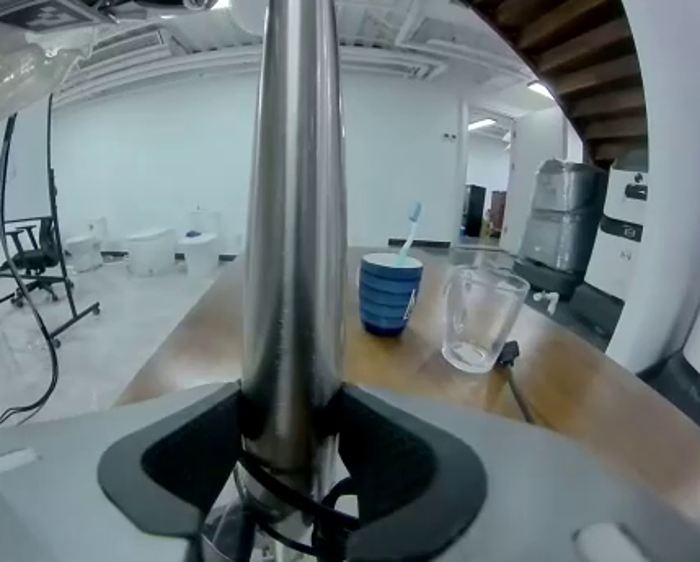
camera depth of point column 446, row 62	2.24m.
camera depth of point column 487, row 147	3.44m.
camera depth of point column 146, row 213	2.46m.
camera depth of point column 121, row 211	2.35m.
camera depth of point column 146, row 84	1.86m.
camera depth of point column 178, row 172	2.41m.
